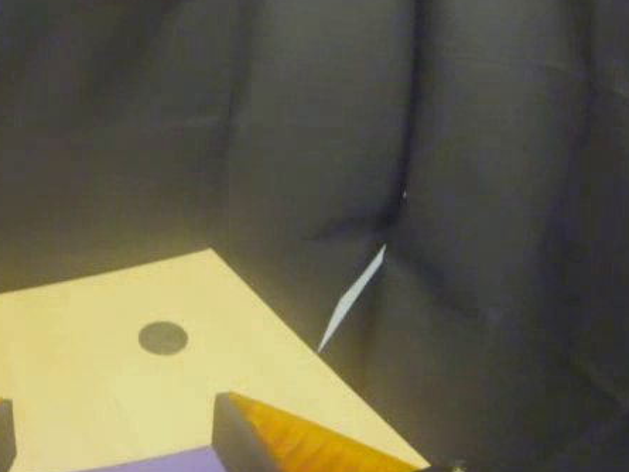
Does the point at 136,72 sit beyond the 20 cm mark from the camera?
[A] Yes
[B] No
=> [A]
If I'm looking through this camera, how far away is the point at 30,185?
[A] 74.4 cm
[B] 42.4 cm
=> [B]
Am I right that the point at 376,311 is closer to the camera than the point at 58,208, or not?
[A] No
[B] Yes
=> [A]
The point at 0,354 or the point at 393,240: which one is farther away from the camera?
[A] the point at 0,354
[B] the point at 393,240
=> [B]
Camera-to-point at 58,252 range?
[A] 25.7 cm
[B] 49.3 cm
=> [B]
